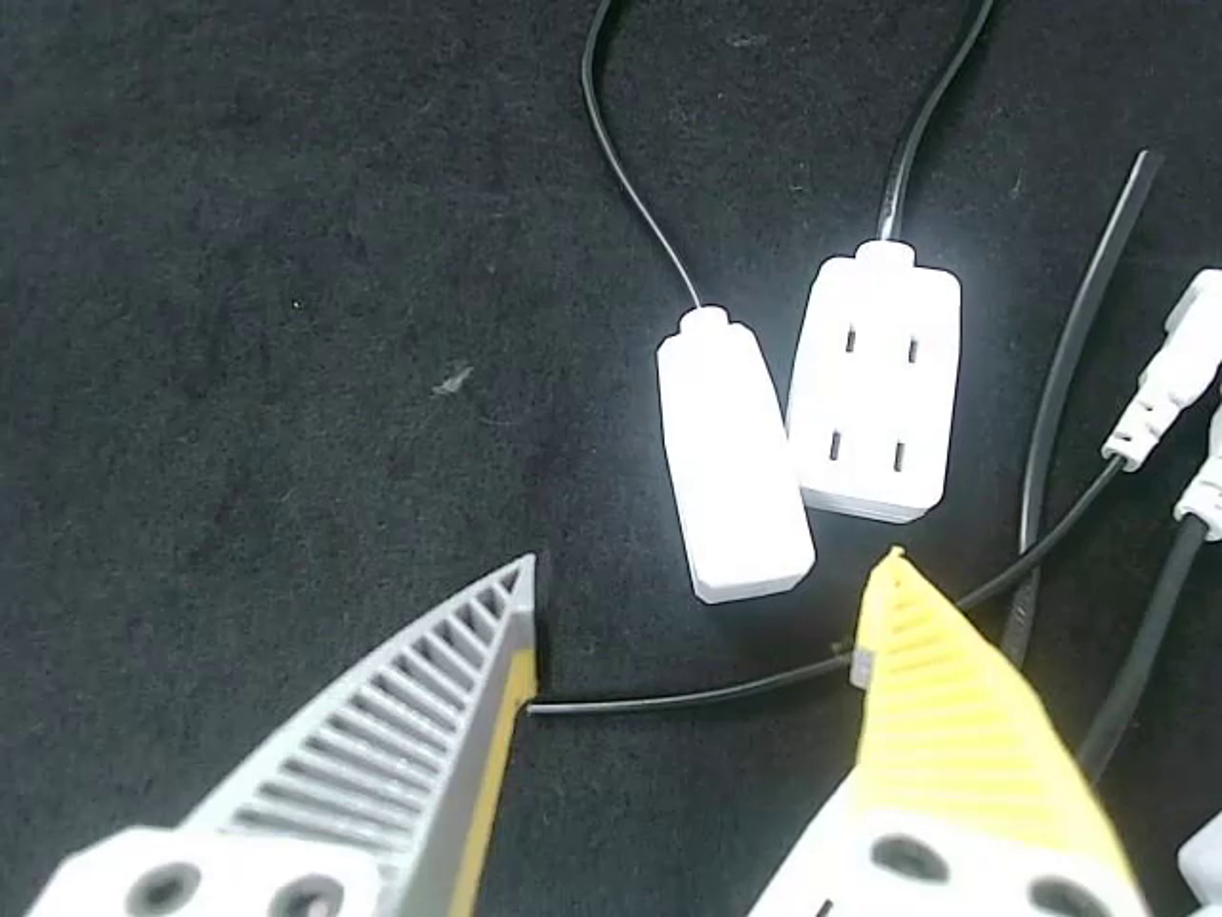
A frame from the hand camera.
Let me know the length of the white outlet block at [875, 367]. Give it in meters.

Approximately 0.055 m.

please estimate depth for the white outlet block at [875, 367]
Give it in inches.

Approximately 6.3 in.

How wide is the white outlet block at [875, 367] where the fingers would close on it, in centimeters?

Approximately 2.9 cm.

